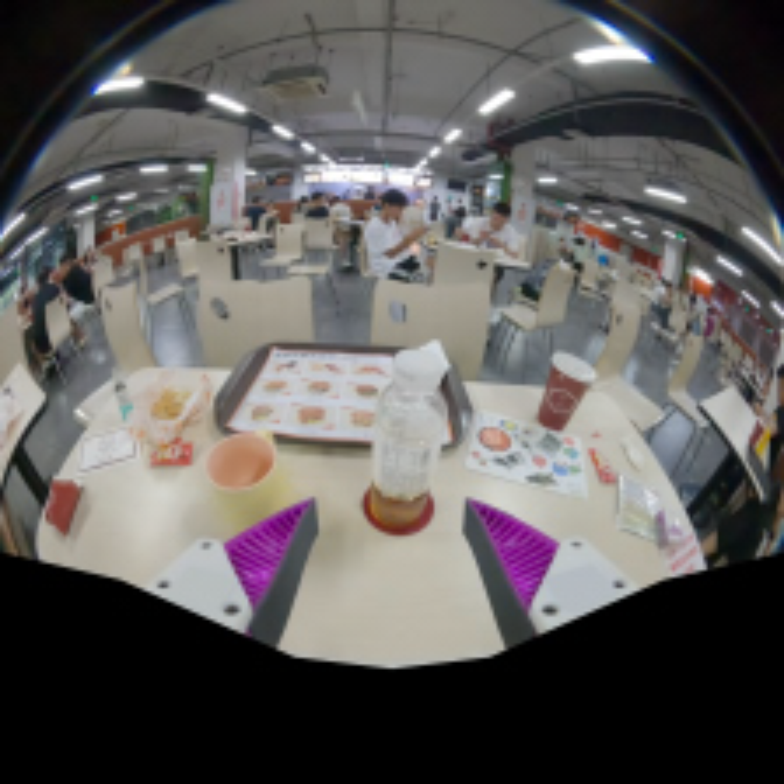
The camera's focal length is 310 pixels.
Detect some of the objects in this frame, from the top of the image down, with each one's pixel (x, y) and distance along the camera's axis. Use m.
1. beige chair: [288, 236], 3.179 m
2. beige chair: [316, 236], 3.453 m
3. beige chair: [183, 250], 2.667 m
4. beige chair: [456, 264], 1.690 m
5. beige chair: [554, 299], 1.755 m
6. beige chair: [456, 316], 0.853 m
7. beige chair: [239, 316], 0.768 m
8. red paper cup: [572, 379], 0.444 m
9. clear plastic packet: [173, 404], 0.424 m
10. brown serving tray: [460, 411], 0.496 m
11. clear plastic bottle: [411, 418], 0.253 m
12. red sauce packet: [180, 453], 0.375 m
13. red sauce packet: [603, 470], 0.427 m
14. yellow cup: [250, 484], 0.341 m
15. red round coaster: [421, 523], 0.346 m

